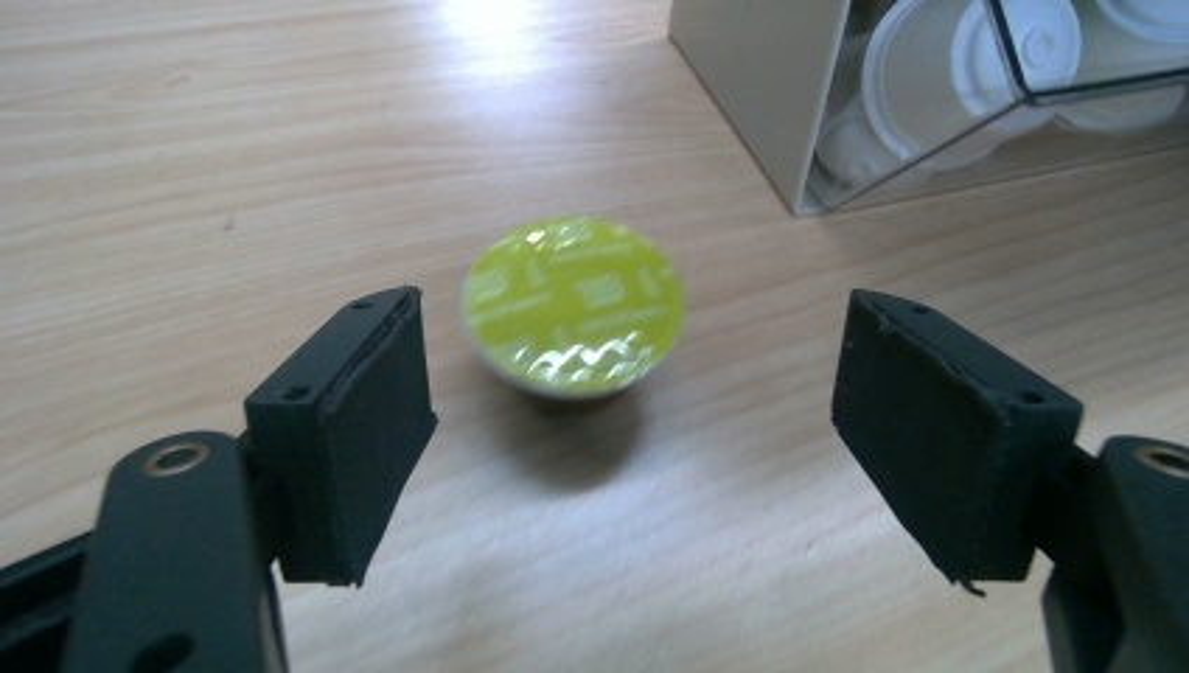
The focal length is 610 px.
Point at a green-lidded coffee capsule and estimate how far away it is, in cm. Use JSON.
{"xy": [573, 307], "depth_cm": 14.6}
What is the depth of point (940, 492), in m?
0.079
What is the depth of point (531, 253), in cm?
15.3
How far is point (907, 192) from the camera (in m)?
0.215
